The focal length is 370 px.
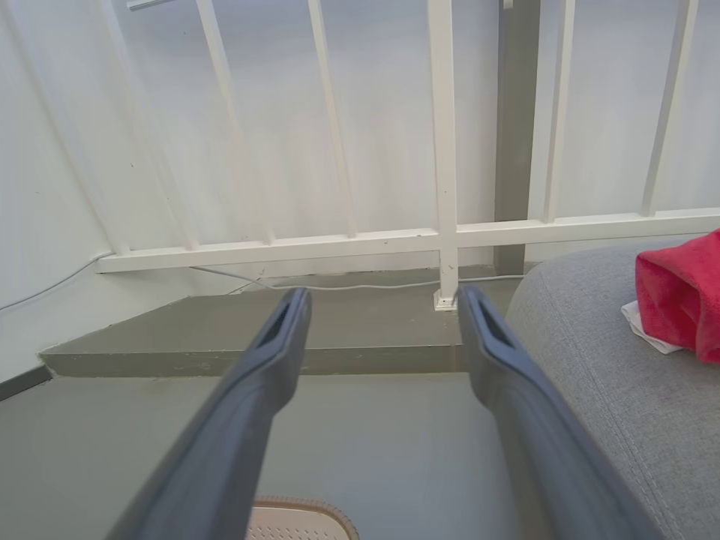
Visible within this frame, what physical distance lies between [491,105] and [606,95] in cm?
25.8

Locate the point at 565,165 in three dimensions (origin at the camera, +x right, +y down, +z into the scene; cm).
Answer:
(51.7, -26.4, 90.2)

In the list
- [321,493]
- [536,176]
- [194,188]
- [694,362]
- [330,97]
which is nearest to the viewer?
[694,362]

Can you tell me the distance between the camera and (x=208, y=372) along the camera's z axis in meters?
0.852

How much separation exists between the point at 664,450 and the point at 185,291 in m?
1.105

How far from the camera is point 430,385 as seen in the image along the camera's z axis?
0.736 meters

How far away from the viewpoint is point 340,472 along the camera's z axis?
60.3cm

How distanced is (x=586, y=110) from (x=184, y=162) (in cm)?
103.8

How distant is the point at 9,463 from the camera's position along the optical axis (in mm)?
710

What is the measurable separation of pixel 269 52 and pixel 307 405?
814 millimetres

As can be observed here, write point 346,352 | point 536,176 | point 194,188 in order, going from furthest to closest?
point 194,188 → point 536,176 → point 346,352

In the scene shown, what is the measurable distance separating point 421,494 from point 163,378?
655 mm

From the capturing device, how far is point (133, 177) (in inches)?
35.61

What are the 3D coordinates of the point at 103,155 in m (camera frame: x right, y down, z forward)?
(-0.598, -0.266, 0.850)

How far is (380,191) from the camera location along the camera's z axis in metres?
1.003

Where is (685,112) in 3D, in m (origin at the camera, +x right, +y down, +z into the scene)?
(0.764, -0.371, 0.809)

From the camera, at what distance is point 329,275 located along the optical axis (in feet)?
3.695

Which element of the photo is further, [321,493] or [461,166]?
[461,166]

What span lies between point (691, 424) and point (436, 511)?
0.397 metres

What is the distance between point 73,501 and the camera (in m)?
0.620

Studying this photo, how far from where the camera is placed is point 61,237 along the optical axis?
0.858m

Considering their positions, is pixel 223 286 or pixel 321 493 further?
pixel 223 286

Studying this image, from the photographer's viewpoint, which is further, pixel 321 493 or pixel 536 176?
pixel 536 176
